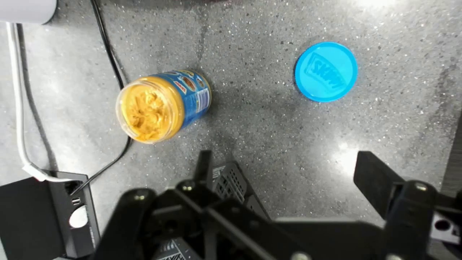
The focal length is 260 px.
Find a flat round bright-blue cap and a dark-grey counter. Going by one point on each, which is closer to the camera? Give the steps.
Flat round bright-blue cap: at (326, 71), depth ≈ 31.9 cm
Dark-grey counter: at (260, 122), depth ≈ 37.8 cm
Depths: 31.9 < 37.8
Answer: flat round bright-blue cap
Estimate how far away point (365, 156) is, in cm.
14.8
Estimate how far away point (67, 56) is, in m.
0.43
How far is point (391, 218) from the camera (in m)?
0.09
